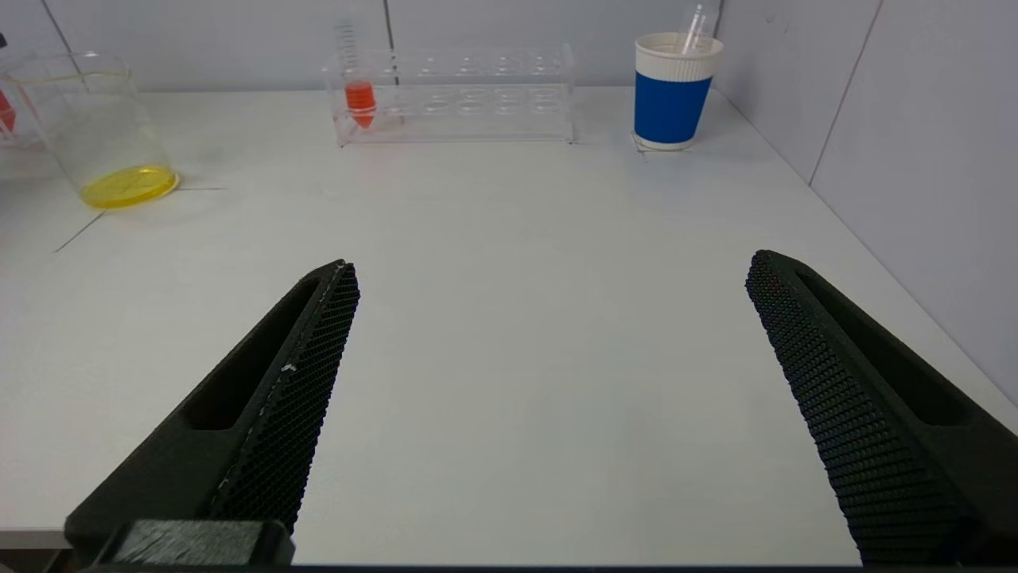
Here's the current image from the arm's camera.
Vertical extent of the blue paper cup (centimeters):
9.0
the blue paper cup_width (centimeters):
6.3
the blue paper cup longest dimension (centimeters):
10.9
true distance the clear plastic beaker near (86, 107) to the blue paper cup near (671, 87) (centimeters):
46.8
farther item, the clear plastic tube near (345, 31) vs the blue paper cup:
clear plastic tube
